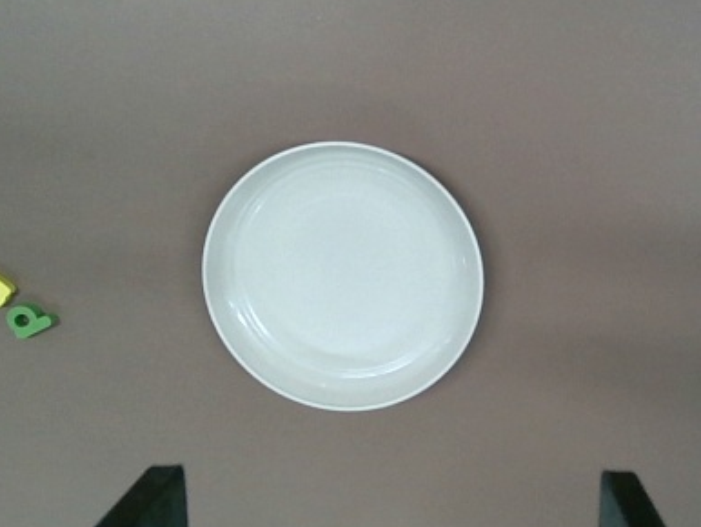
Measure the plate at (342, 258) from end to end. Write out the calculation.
True size: about 19.8 cm
Edge pixels: (204, 276), (482, 276)
Size in the image = 482 - 204 = 278 px
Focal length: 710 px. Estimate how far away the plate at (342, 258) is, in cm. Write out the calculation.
Depth = focal length * true size / size in the image = 710 * 19.8 / 278 = 50.6 cm
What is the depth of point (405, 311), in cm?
51.8
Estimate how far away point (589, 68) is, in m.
0.478
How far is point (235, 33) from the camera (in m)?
0.480
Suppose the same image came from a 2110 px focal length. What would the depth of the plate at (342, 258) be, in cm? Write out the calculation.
Depth = focal length * true size / size in the image = 2110 * 19.8 / 278 = 150.3 cm
